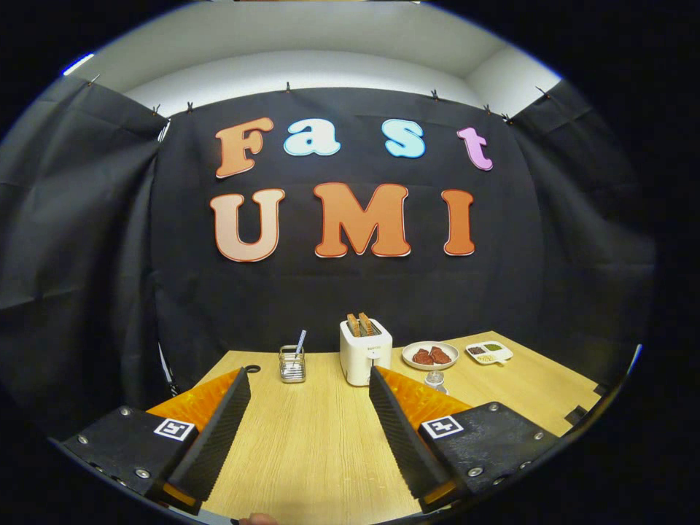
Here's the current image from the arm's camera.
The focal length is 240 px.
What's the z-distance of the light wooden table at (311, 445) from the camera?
33.0 cm
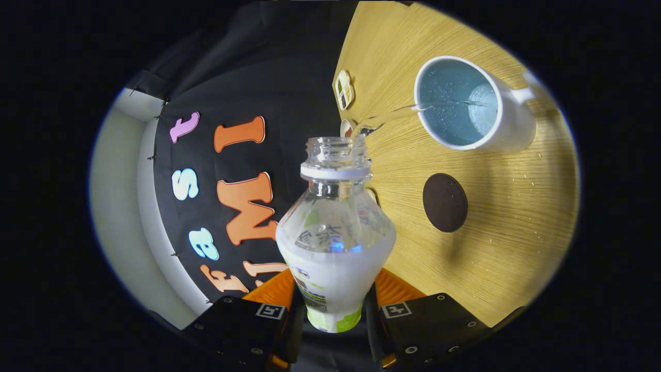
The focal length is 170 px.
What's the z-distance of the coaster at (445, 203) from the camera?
25.2 cm
